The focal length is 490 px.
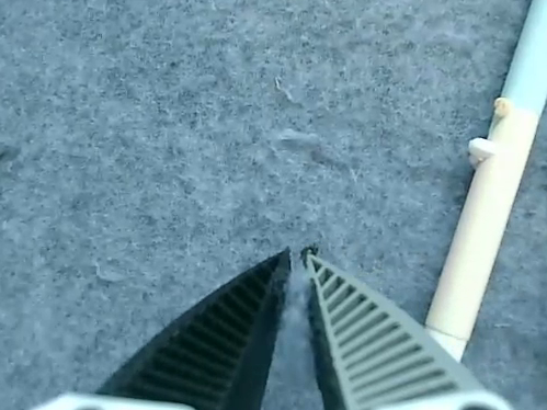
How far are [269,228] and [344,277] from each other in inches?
1.68

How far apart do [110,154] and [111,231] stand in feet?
0.087

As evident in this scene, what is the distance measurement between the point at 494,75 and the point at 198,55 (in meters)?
0.096

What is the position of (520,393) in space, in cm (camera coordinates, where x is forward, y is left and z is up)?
(13.3, -6.7, -5.1)

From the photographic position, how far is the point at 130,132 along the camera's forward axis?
0.564ft

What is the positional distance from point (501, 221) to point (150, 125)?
11.5 cm

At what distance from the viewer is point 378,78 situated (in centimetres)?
15.3

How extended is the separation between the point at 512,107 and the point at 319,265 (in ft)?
0.224

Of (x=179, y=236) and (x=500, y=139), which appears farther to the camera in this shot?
(x=179, y=236)

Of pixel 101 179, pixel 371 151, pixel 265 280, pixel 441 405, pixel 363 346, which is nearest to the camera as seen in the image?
pixel 441 405

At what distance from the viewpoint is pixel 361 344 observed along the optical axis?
96mm

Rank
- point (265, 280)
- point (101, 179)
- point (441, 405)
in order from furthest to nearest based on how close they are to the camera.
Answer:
point (101, 179) > point (265, 280) > point (441, 405)

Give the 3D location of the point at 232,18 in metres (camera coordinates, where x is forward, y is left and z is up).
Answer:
(0.168, 0.014, 0.064)

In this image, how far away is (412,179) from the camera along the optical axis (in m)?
0.147

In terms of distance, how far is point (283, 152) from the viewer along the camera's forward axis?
0.157 metres

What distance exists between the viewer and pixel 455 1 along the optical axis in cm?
15.0

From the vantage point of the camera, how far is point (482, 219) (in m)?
0.132

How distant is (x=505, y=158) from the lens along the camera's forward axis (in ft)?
0.432

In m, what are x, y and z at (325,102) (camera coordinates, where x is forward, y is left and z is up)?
(0.156, -0.016, 0.033)

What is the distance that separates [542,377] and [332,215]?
7.2cm

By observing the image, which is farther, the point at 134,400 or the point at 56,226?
the point at 56,226

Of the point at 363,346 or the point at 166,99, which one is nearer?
the point at 363,346

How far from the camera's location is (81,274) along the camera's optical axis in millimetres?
170
